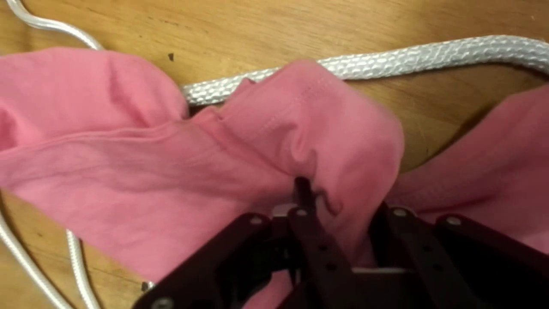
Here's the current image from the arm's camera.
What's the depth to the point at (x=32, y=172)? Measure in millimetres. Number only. 164
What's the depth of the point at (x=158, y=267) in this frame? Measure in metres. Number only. 0.163
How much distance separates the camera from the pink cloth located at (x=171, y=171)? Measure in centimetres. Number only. 16.6
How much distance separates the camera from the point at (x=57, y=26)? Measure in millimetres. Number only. 186
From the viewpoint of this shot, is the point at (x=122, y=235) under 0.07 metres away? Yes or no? no
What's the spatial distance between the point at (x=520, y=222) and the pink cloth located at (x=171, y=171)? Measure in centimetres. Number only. 17.3
